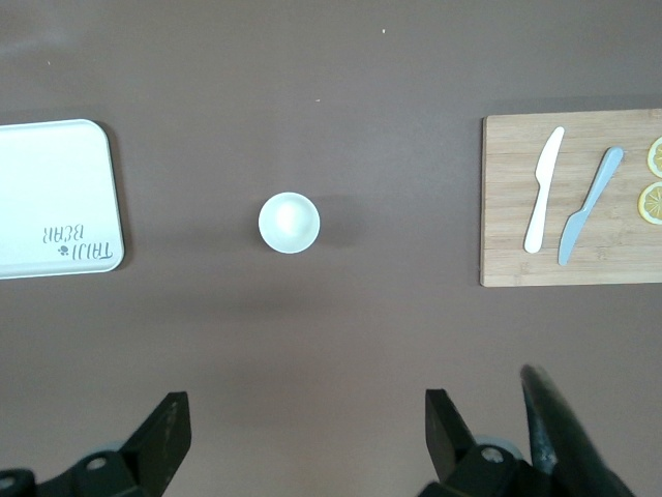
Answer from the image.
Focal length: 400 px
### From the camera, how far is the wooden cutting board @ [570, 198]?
54.9 cm

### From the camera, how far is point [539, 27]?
52.9 cm

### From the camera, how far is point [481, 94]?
54.5 cm

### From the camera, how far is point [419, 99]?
54.9 cm

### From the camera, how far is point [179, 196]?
58.0 cm

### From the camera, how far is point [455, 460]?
11.2 cm

